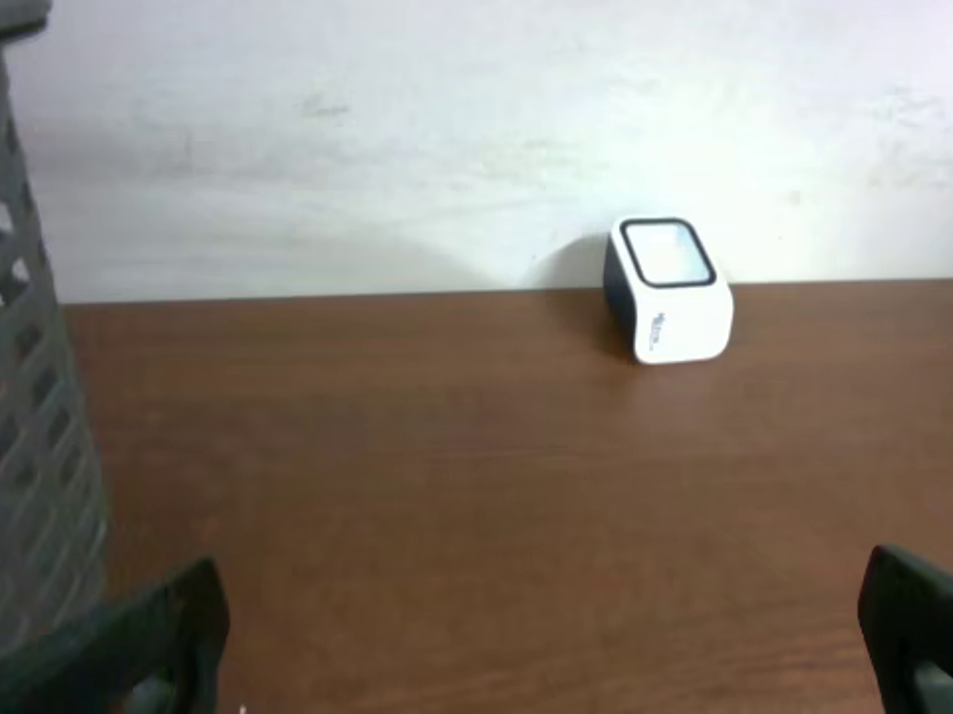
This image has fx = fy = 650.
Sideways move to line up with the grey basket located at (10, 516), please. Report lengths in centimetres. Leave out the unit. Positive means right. -19.5
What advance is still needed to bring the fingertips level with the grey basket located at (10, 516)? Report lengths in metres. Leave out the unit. 0.112
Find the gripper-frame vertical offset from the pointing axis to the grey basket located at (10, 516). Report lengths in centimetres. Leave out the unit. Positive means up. -8.2
